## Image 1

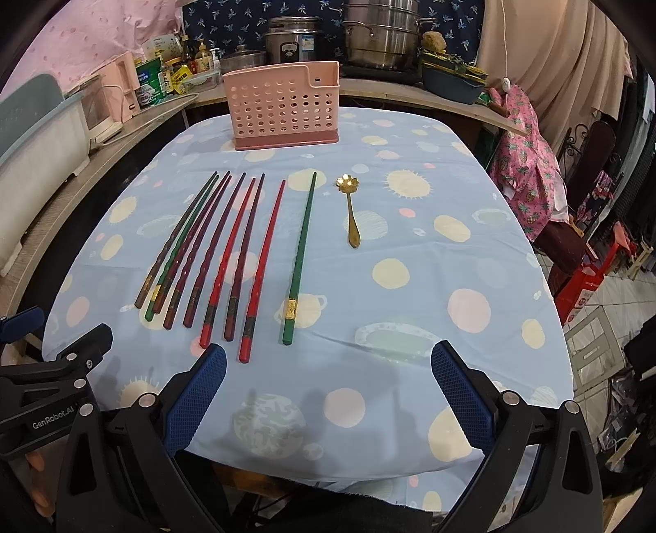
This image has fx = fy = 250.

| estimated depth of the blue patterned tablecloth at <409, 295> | 8.7 inches |
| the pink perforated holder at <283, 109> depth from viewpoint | 13.3 inches |
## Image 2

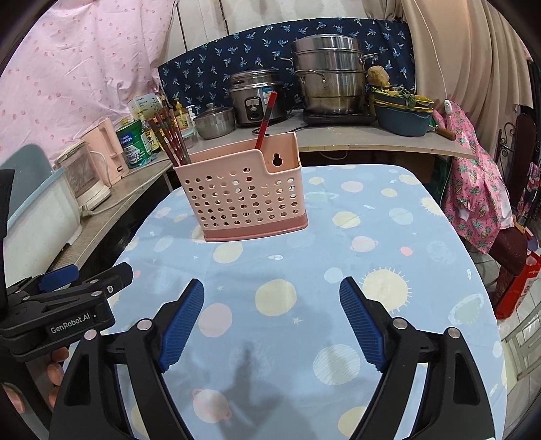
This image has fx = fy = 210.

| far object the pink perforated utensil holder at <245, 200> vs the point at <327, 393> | the pink perforated utensil holder at <245, 200> |
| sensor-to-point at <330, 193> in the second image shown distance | 16.1 inches |
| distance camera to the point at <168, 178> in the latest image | 26.9 inches |
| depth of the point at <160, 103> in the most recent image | 38.5 inches |
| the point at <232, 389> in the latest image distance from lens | 6.6 inches |
